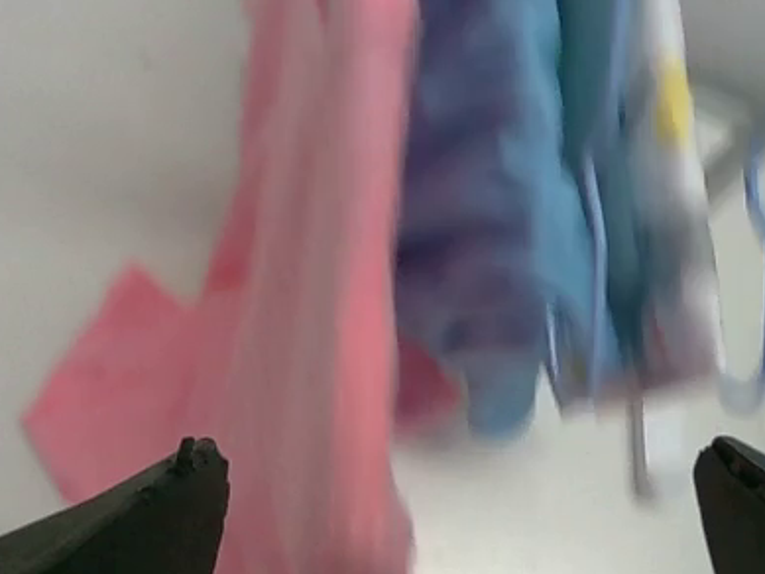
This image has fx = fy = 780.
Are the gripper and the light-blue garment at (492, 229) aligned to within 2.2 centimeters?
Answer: No.
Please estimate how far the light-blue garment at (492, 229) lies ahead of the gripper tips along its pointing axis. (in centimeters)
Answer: 12.4
